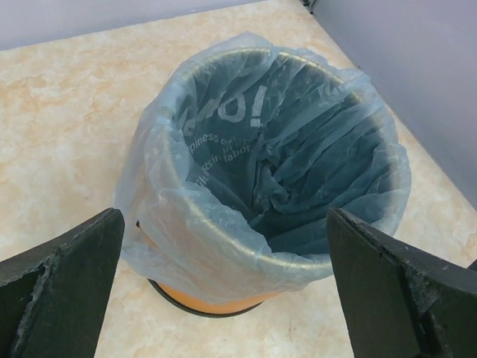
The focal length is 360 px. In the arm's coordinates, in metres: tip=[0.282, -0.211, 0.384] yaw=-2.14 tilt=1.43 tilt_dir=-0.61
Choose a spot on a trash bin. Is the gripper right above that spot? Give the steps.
Trash bin: pixel (265, 146)
Spot straight below the gripper: (152, 333)
Gap right in the image ≈ 0.110 m
Gap up in the image ≈ 0.205 m
Image right, in the arm's axes = (cos(yaw), sin(yaw)) = (cos(-2.14), sin(-2.14)) = (-0.539, -0.842)
Image up, in the arm's axes = (-sin(yaw), cos(yaw)) = (0.842, -0.539)
Move = gap right × image right + gap up × image up = 0.110 × (-0.539, -0.842) + 0.205 × (0.842, -0.539) = (0.113, -0.203) m
New position = tip + move = (0.282, -0.211) + (0.113, -0.203) = (0.395, -0.414) m
Length of the move = √(0.113² + (-0.203)²) = 0.232 m
Lined up (within 0.02 m)? 0.232 ≥ 0.02, so no
